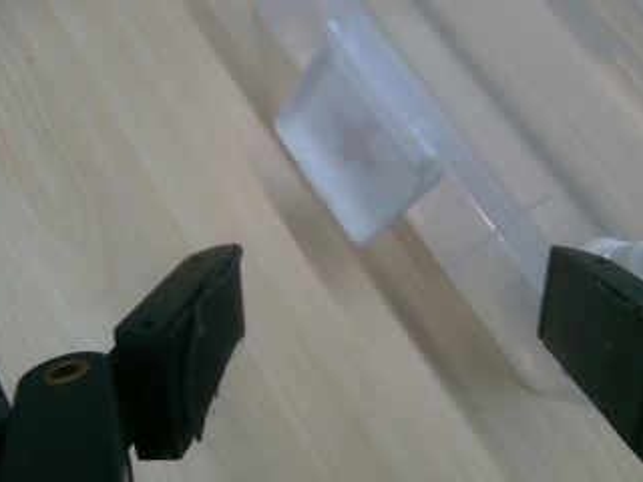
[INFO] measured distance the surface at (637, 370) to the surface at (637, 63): 27.0 cm.
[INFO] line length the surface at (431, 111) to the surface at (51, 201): 20.5 cm.
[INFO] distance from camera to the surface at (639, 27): 26.1 cm.
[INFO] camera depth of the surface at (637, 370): 6.8 cm.
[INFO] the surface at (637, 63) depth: 25.5 cm.
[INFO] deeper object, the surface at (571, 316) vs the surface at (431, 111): The surface at (431, 111).
